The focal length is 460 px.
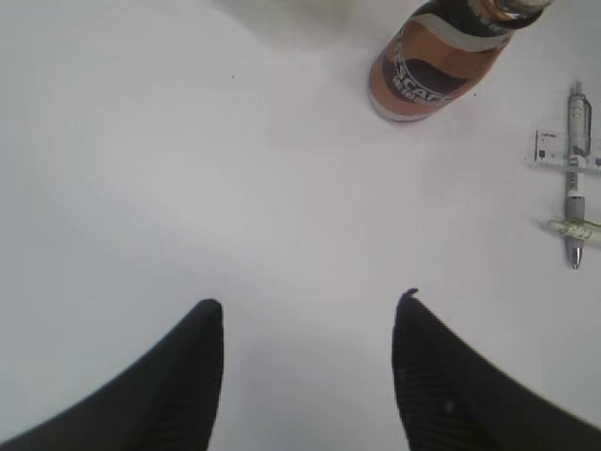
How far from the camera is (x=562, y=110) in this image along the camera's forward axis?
0.369 metres

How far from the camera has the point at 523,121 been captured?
0.362 meters

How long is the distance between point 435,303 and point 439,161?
0.105 meters

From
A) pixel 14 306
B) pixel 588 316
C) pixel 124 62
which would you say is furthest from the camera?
pixel 588 316

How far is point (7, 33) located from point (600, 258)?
45.4 centimetres

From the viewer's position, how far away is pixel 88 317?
295 millimetres

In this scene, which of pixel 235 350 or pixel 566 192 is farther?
pixel 566 192

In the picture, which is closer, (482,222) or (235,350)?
(235,350)

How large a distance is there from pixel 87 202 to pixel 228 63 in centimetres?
13.3

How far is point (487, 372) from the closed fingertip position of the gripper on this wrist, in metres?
0.048

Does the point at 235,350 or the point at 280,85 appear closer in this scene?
the point at 235,350

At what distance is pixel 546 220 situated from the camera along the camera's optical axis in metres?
0.358

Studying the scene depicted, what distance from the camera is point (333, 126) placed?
13.20 inches

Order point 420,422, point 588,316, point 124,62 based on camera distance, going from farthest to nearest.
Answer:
point 588,316 > point 124,62 > point 420,422

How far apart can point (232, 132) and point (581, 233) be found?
0.863 ft

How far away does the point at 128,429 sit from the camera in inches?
2.59

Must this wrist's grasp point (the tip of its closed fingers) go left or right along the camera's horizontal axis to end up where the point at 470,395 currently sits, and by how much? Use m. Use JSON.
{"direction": "right", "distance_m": 0.025}

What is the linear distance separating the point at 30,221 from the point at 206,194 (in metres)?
0.109

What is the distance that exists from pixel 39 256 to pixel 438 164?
279 millimetres

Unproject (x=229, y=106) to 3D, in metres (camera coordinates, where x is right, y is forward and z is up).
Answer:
(-0.049, 0.323, 0.072)

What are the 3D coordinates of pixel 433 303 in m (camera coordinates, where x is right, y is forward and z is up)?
(0.096, 0.336, -0.068)

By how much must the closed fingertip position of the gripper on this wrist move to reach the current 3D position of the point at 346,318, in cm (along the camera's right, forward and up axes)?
(3.0, 20.3, -4.4)

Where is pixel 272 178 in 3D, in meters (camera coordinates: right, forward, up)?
(-0.019, 0.324, 0.023)

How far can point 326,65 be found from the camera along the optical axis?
338mm

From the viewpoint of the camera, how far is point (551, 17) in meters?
0.375

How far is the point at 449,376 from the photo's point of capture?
0.082 meters

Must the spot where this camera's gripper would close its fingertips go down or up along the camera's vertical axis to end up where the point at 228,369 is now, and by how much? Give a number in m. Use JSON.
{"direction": "down", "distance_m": 0.073}
